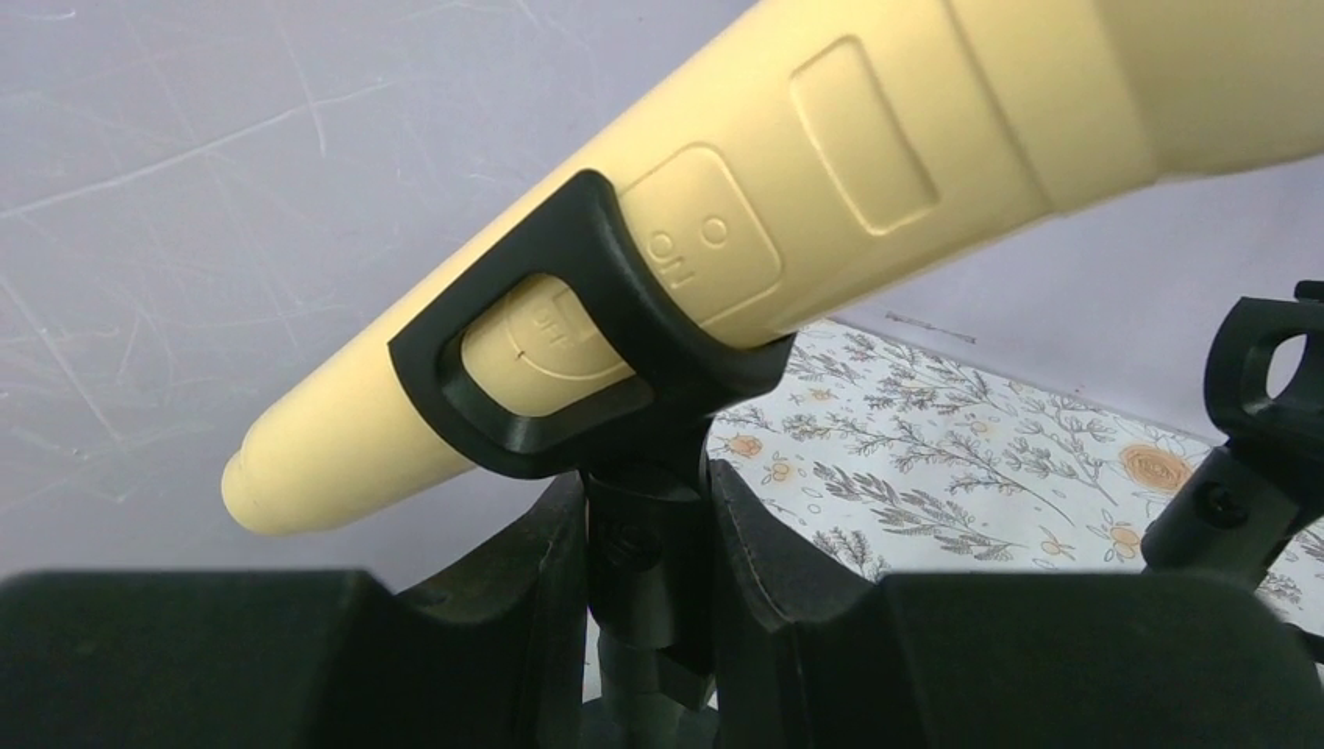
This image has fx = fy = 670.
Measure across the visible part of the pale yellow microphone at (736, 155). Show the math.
Actual span ≈ 3.5 cm
Endpoints: (698, 54), (802, 325)
Apparent span = sqrt((802 - 698)^2 + (325 - 54)^2) = 290 px
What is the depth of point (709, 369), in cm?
8.7
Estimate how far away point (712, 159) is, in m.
0.076
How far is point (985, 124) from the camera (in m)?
0.064
